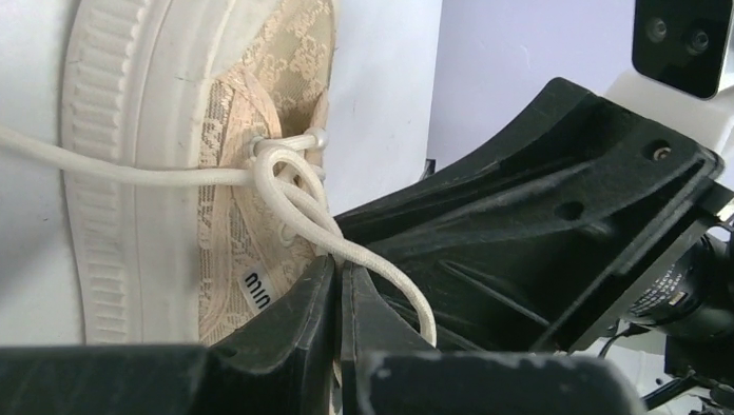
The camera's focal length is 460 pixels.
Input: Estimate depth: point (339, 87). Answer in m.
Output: 0.328
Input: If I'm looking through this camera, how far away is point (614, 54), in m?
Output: 0.587
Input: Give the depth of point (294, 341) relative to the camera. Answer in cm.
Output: 7.9
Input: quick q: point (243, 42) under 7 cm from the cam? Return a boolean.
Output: false
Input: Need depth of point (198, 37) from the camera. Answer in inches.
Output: 5.0
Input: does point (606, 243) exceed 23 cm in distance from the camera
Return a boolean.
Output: false
